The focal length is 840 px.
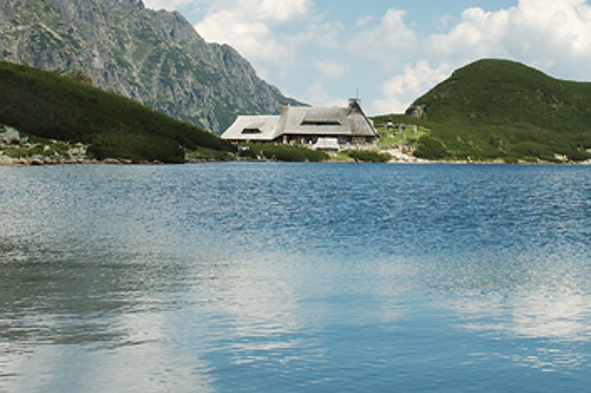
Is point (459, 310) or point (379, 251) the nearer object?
point (459, 310)

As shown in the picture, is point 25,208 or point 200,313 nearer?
point 200,313

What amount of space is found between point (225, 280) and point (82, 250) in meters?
13.2

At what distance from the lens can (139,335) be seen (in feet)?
84.9

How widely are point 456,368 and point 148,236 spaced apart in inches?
1372

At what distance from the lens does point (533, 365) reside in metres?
21.6

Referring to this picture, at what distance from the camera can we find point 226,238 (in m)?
52.7

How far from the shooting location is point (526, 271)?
38.2 metres

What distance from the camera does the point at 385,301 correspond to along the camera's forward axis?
31.1 metres

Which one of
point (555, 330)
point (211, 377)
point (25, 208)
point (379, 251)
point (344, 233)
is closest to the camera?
point (211, 377)

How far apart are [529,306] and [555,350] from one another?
22.0 ft

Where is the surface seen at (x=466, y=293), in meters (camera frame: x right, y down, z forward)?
(6.66, 3.82, 32.65)

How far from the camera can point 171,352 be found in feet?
78.1

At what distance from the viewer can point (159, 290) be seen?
3409cm

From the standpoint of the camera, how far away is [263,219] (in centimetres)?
6511

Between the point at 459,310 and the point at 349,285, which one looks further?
the point at 349,285

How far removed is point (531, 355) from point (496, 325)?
3927mm

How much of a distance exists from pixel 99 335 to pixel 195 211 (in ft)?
154

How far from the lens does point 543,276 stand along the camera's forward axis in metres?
36.6

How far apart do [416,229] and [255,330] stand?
107ft

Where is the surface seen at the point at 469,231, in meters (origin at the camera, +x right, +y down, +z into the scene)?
(11.81, 2.49, 56.54)

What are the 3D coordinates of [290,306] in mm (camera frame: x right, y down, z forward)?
(-50, 3799, 30287)

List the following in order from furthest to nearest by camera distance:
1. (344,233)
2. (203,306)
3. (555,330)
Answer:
(344,233)
(203,306)
(555,330)
